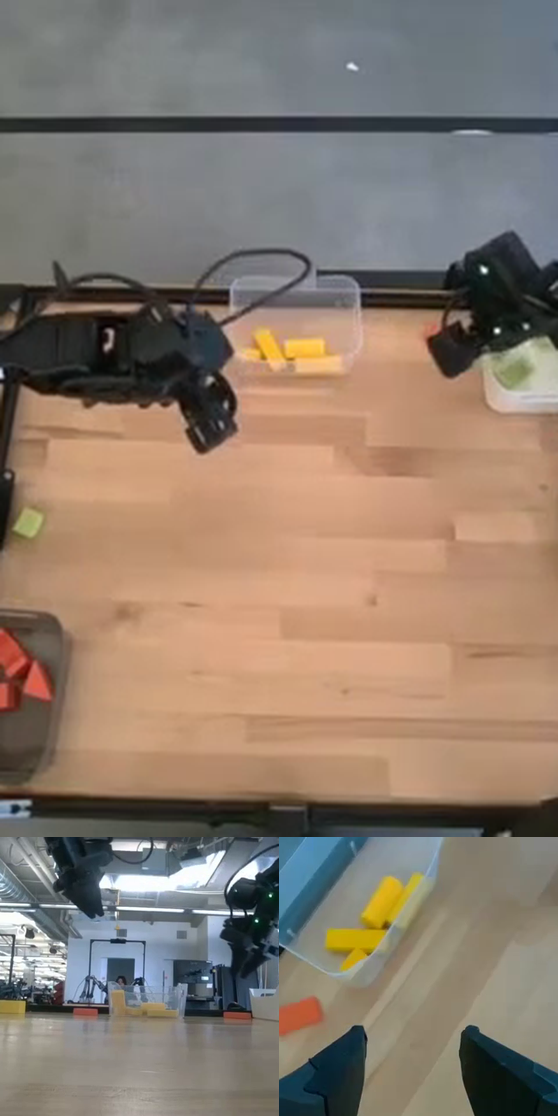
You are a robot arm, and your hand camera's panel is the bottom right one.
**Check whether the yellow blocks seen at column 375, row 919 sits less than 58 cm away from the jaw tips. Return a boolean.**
True

